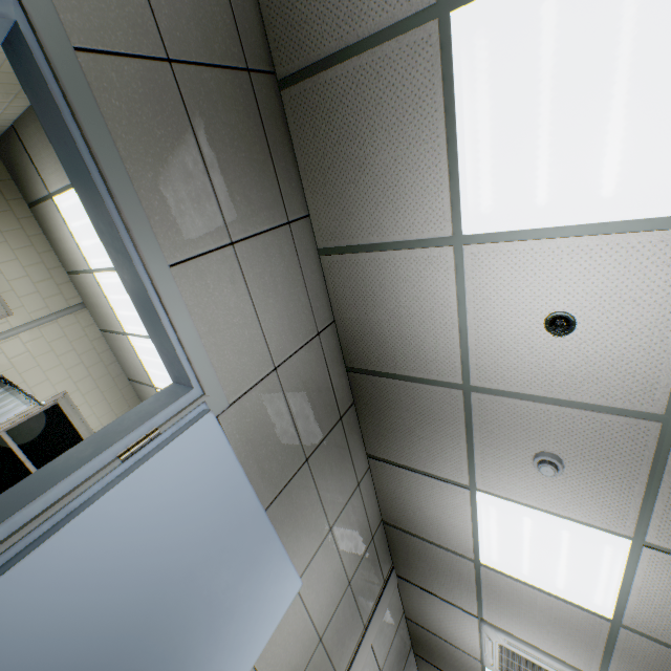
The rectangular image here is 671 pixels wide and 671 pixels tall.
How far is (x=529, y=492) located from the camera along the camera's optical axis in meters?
2.41

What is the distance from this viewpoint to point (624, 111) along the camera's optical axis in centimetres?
130

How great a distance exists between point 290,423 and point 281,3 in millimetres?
2432

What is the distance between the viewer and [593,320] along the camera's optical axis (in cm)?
169

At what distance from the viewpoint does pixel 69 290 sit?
534cm

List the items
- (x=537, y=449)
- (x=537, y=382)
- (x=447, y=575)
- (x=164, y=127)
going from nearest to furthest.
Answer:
(x=164, y=127) < (x=537, y=382) < (x=537, y=449) < (x=447, y=575)

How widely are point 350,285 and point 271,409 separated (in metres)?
1.01

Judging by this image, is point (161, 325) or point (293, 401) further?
point (293, 401)

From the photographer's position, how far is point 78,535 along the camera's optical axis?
1246 mm

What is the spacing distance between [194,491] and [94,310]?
5.07 meters

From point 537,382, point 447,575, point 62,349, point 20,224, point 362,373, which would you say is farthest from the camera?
point 62,349

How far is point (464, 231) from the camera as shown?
1817 mm

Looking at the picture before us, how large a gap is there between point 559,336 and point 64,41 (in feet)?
8.08

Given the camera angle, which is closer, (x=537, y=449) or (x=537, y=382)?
(x=537, y=382)

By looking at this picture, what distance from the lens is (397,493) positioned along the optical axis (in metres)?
3.29

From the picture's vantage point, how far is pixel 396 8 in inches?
60.1

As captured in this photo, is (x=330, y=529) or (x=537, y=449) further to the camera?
(x=330, y=529)

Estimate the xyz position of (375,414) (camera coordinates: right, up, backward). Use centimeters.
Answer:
(35, -69, -292)

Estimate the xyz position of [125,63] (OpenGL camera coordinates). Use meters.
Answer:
(-0.85, 1.09, -1.35)

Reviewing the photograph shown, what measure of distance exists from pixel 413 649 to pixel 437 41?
692cm

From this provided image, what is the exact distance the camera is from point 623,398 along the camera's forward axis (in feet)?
5.86

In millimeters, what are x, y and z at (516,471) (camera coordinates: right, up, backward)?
(1289, -967, -2391)

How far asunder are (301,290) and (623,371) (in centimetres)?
188
